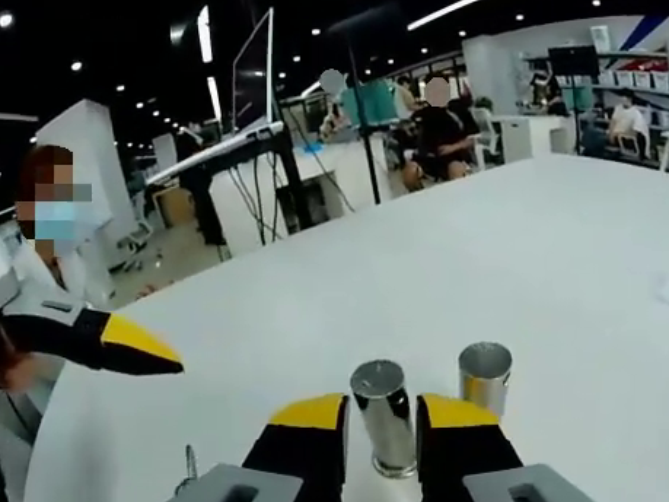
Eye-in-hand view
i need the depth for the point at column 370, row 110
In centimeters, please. 160.6
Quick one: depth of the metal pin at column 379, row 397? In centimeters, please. 9.5
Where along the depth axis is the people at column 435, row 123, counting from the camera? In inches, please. 82.6
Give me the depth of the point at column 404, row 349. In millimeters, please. 200
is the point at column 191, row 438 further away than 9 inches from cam no
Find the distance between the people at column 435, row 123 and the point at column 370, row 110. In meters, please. 0.754
